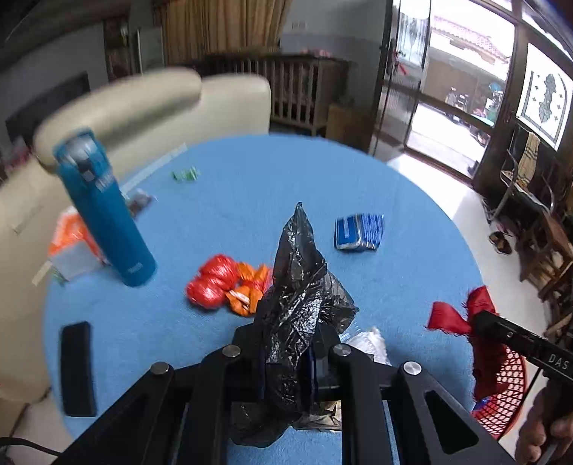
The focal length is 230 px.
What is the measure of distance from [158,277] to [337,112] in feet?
7.004

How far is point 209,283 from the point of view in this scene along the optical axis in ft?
0.839

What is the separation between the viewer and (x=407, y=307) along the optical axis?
28.8cm

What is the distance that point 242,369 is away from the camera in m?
0.072

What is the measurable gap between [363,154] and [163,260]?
58.2 cm

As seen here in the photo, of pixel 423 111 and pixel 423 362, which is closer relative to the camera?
pixel 423 362

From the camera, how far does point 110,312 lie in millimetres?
251

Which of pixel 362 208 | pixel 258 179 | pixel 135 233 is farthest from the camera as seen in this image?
pixel 258 179

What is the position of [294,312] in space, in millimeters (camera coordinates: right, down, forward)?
(3, 33, 91)

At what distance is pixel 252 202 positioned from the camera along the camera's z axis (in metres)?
0.433

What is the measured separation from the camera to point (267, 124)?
962mm

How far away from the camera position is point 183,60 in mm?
2753

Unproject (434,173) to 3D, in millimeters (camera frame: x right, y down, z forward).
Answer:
(1519, -628, 1983)

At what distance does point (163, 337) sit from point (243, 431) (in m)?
0.215

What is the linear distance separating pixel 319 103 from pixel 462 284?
6.429 feet

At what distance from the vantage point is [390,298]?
299 millimetres

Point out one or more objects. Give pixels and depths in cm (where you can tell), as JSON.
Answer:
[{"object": "black phone", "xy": [77, 369]}, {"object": "beige sofa", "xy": [131, 105], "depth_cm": 42.8}, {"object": "round blue table", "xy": [395, 222], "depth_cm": 41.9}, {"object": "small green wrapper", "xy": [185, 174], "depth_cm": 50.2}, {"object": "crumpled black plastic bag", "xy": [301, 290], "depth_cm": 10.0}, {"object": "blue foil wrapper", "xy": [359, 231], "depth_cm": 35.9}]

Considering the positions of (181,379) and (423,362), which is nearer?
(181,379)
